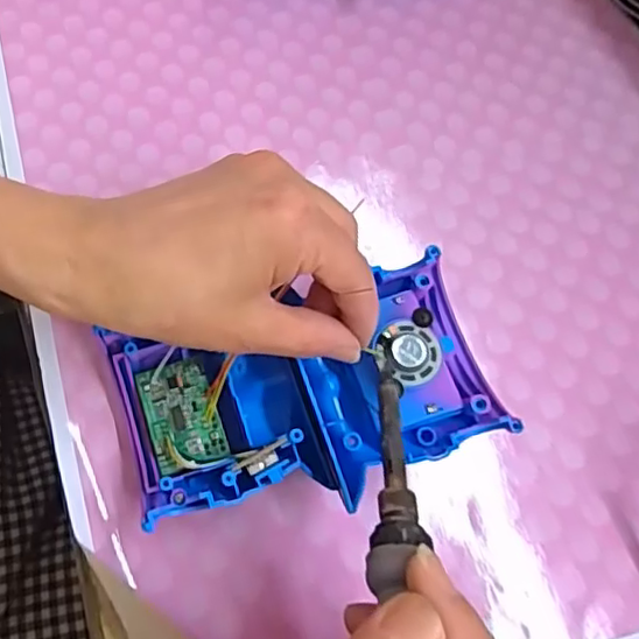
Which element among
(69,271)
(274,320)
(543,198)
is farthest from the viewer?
(543,198)

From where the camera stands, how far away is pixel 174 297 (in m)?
0.218

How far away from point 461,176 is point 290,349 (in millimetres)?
163

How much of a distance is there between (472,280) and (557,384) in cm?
5.9

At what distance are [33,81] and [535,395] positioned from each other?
297 millimetres

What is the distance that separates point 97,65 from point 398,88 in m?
0.169

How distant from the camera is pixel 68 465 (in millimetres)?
285

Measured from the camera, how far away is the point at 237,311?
231 millimetres

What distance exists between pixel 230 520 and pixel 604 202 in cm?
25.0

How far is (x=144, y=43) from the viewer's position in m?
0.337

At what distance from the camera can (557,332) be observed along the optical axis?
1.152 feet

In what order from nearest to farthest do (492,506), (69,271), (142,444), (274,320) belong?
1. (69,271)
2. (274,320)
3. (142,444)
4. (492,506)

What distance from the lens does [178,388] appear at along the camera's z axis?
287 mm

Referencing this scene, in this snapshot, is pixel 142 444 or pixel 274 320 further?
pixel 142 444

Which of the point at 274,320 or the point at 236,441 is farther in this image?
the point at 236,441

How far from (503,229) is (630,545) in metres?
0.148

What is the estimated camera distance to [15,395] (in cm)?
48.3

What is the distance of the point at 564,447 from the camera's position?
0.341m

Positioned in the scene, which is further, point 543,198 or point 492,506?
point 543,198

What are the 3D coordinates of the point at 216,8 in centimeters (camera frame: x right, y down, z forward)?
(-5.9, -18.0, 35.1)

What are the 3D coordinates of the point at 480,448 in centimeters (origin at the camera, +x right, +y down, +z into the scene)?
(6.8, 5.4, 33.2)

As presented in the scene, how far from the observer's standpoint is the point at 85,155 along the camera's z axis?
1.035ft

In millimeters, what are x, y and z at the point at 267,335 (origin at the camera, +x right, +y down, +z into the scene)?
(-21, 4, 244)
